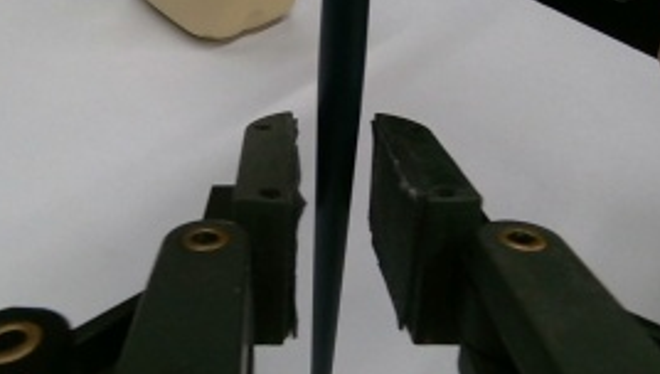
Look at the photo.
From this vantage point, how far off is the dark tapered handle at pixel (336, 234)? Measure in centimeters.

Approximately 10.2 centimeters.

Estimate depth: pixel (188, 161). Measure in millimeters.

Approximately 235 millimeters.

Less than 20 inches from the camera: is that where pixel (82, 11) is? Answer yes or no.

Yes.

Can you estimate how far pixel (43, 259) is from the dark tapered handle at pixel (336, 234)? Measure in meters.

Approximately 0.137 meters.

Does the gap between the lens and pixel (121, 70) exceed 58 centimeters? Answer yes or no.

No.

